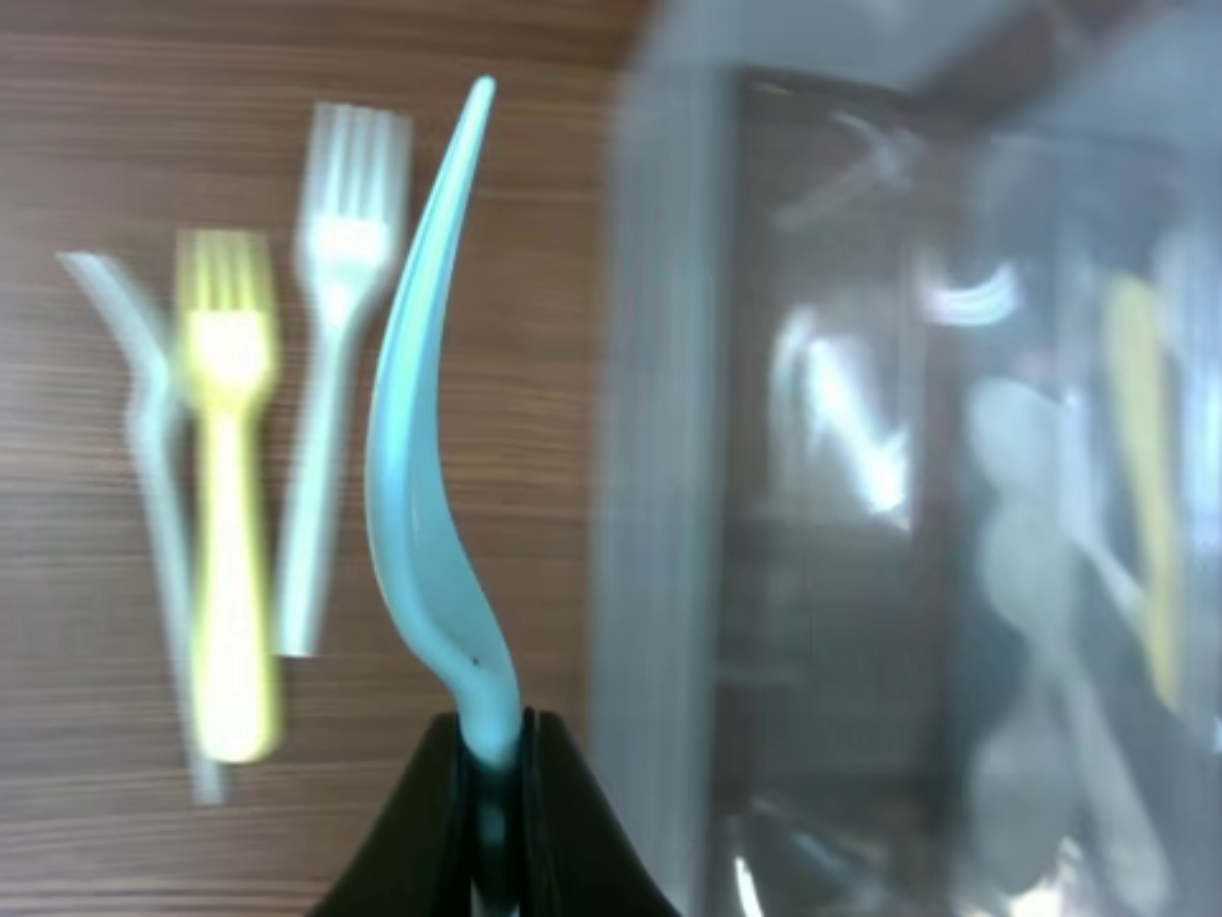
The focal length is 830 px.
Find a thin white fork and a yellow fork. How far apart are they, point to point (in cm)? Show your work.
Thin white fork: at (352, 212), depth ≈ 26.0 cm
Yellow fork: at (227, 294), depth ≈ 25.4 cm
Difference in the image plane ≈ 4.6 cm
Depth difference = 26.0 − 25.4 = 0.6 cm
Distance = √(difference in the image plane² + depth difference²) = √(4.6² + 0.6²) = 4.6 cm
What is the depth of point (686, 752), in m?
0.28
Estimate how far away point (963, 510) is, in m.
0.29
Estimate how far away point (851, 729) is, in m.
0.29
